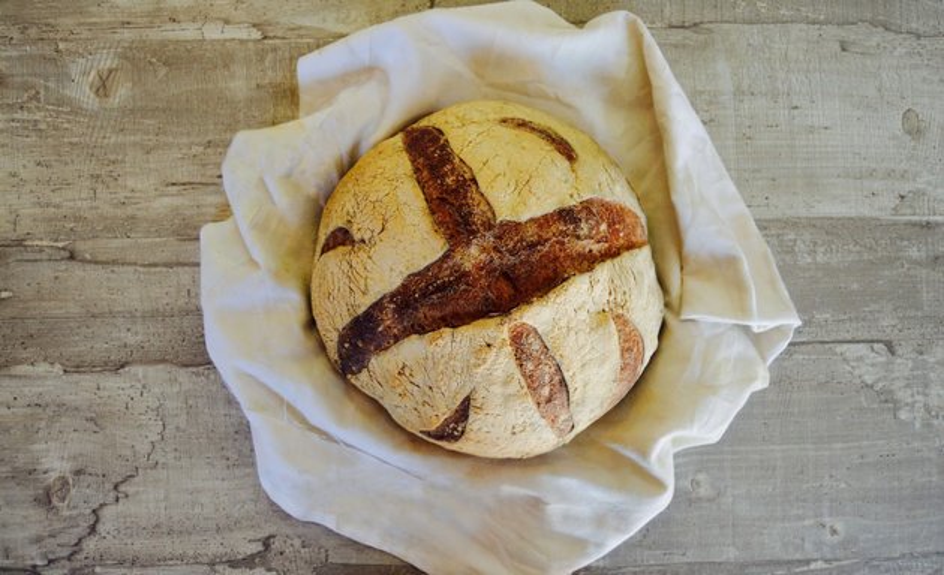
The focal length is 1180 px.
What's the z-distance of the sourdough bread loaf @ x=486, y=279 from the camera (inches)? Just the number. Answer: 28.7
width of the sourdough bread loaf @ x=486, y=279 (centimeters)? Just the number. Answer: 22.0
